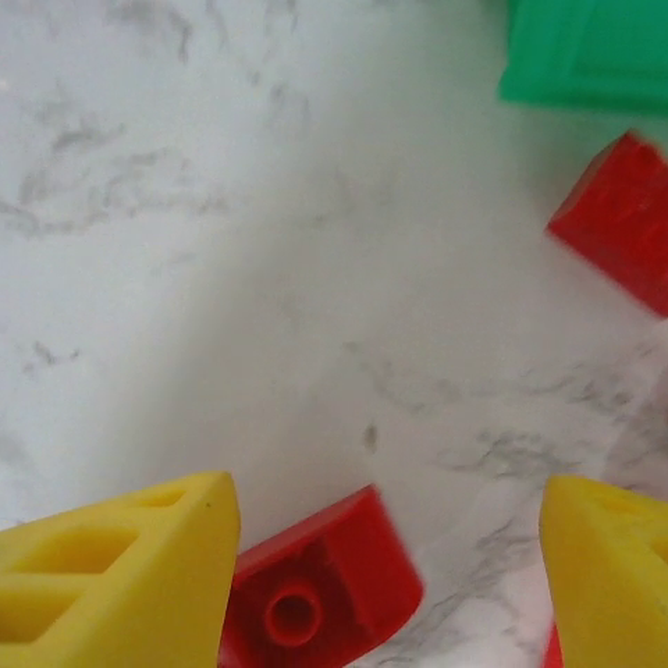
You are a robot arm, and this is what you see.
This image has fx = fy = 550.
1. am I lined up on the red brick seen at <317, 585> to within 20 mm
Nope
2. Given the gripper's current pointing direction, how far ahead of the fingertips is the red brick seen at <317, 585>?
About 16 mm
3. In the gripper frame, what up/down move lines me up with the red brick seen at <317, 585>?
Down by 46 mm
